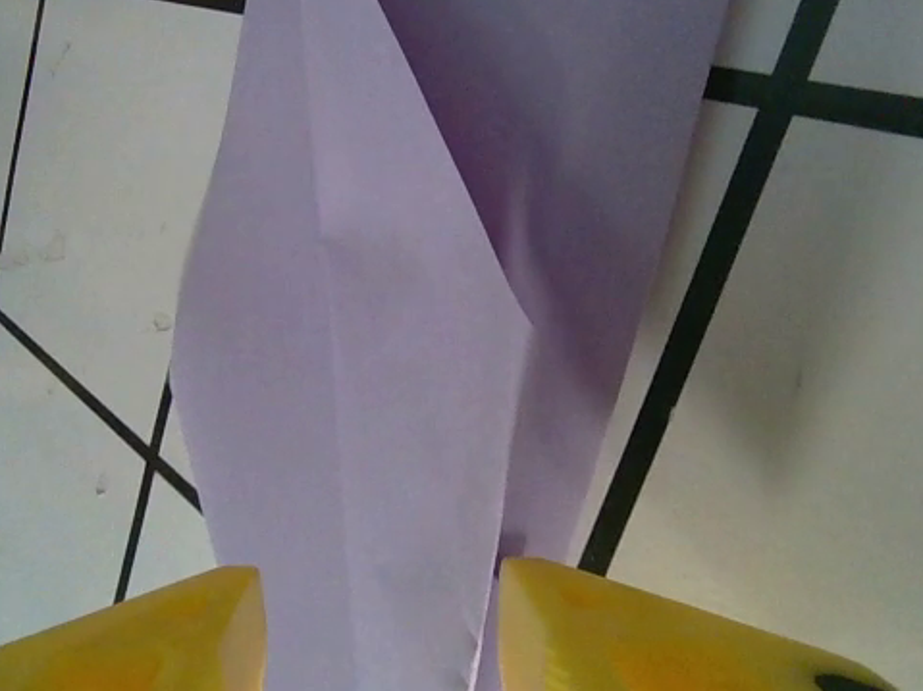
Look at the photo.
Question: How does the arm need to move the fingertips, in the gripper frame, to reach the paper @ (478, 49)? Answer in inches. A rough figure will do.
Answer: Right by 1 in / up by 2 in / forward by 2 in.

